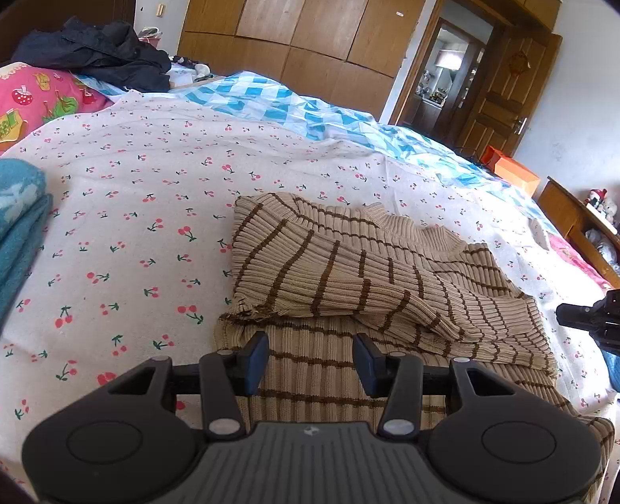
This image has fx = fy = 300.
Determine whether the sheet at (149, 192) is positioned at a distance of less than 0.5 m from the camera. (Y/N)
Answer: Y
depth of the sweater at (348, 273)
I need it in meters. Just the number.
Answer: 0.226
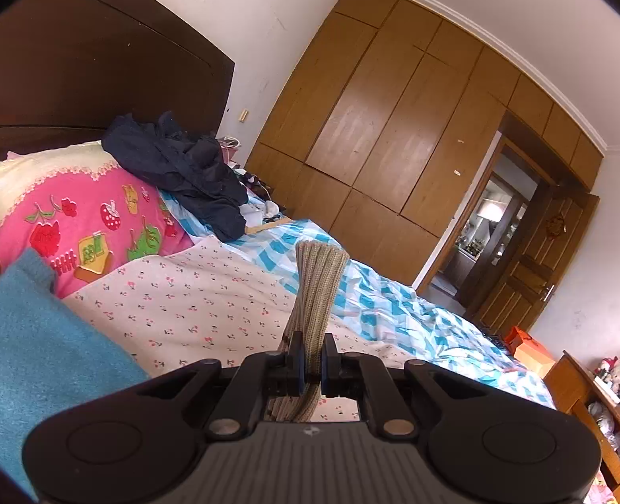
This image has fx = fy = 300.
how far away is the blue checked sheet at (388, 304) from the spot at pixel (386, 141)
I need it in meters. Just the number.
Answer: 1.605
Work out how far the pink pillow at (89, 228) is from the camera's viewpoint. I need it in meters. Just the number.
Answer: 0.356
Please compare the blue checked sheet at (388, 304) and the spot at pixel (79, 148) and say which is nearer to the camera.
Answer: spot at pixel (79, 148)
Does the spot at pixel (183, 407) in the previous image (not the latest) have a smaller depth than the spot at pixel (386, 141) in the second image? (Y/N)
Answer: Y
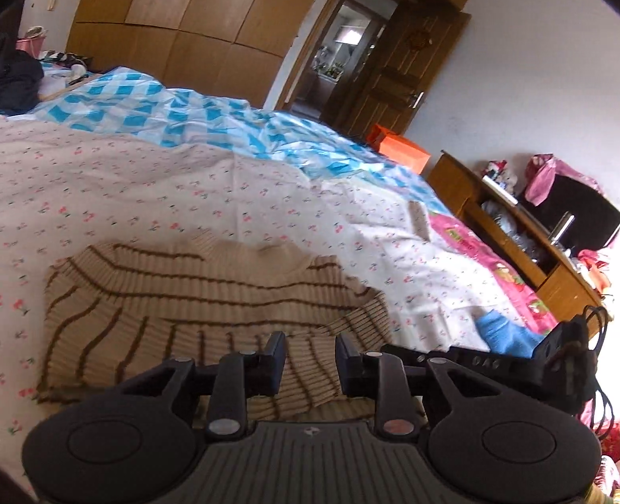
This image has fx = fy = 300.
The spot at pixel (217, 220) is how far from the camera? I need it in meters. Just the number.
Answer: 0.392
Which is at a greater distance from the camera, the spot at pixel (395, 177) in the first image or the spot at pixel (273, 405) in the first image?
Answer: spot at pixel (395, 177) in the first image
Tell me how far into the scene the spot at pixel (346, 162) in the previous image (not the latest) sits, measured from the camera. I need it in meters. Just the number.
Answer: 2.176
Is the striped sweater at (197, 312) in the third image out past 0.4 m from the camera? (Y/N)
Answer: N
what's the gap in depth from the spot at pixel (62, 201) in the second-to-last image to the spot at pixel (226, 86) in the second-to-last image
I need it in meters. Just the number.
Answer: 0.864
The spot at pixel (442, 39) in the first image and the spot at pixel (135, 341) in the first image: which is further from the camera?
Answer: spot at pixel (442, 39) in the first image
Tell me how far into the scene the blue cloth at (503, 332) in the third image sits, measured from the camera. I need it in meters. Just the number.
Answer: 0.429
